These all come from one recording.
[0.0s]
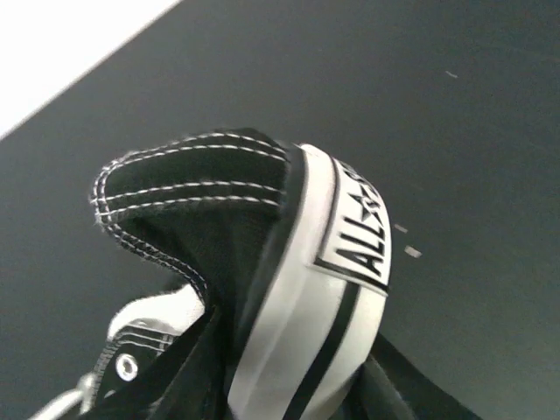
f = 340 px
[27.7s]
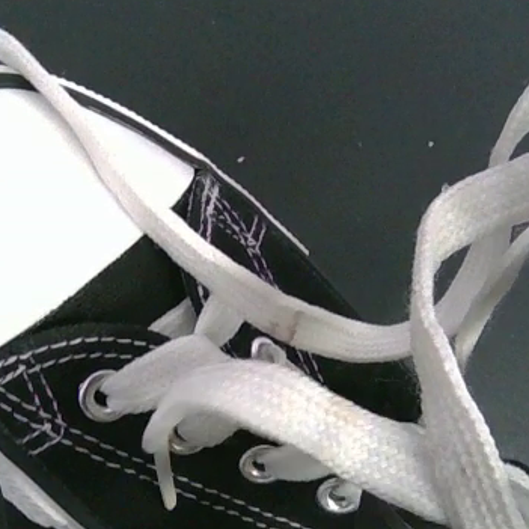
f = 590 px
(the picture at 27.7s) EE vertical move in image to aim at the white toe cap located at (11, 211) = Up.
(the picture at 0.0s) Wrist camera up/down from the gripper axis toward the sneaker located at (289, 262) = Up.
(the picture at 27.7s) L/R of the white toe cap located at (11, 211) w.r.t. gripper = Left.
